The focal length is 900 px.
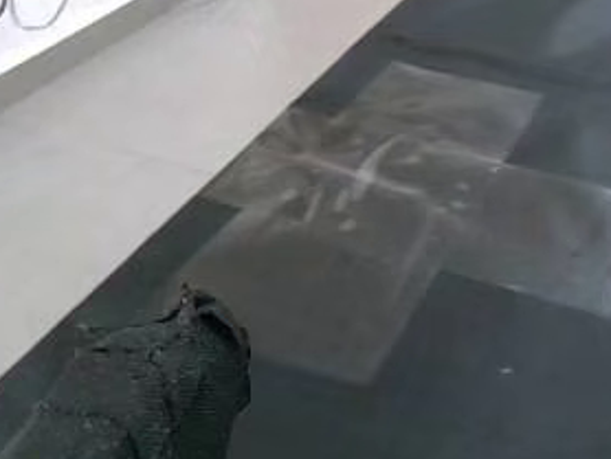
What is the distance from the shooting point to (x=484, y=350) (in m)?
0.212

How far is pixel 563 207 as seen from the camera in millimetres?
259

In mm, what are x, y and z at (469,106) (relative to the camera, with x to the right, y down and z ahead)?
(56, -41, 306)

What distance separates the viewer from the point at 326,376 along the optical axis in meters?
0.205

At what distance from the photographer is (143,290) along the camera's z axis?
0.232 m

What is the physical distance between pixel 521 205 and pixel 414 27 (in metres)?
0.121

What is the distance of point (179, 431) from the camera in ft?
0.266

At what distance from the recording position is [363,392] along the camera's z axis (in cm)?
20.1

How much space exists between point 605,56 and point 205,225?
0.578 ft

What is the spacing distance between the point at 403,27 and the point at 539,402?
197 millimetres

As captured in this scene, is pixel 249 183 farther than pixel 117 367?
Yes

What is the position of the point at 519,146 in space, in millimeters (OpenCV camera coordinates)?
(69, -26, 286)

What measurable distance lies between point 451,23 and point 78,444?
314 mm

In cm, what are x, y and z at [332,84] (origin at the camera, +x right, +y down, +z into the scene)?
(1.0, -4.9, 31.8)

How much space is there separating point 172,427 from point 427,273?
161 mm

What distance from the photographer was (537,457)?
186 millimetres

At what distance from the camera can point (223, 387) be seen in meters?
0.095

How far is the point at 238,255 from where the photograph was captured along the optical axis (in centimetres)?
24.1

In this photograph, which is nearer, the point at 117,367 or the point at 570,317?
the point at 117,367

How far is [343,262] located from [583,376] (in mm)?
68
